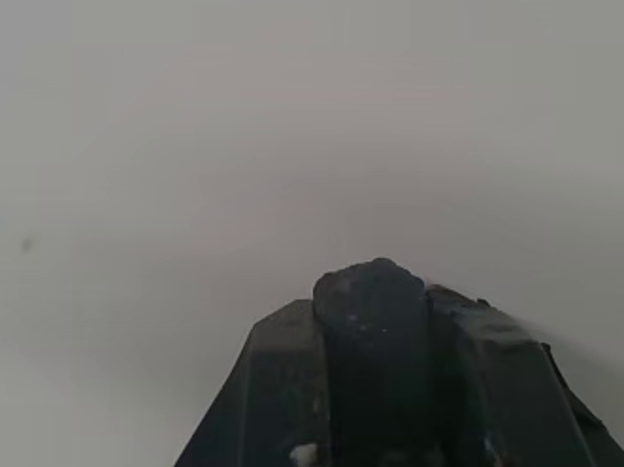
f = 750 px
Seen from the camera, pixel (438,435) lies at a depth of 7.8 cm.
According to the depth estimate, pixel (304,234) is 11.1 cm from the camera.
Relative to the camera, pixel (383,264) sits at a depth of 9.6 cm.
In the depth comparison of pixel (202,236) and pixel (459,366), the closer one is pixel (459,366).
